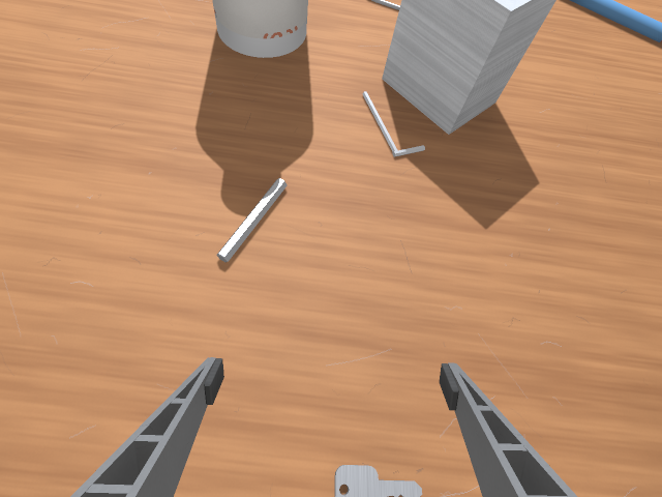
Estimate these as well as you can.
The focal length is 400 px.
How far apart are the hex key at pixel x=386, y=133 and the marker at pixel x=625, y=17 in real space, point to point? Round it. 27 centimeters
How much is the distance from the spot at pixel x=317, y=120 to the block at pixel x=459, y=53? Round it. 10 centimeters
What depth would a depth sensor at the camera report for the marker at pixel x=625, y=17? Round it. 35 centimeters
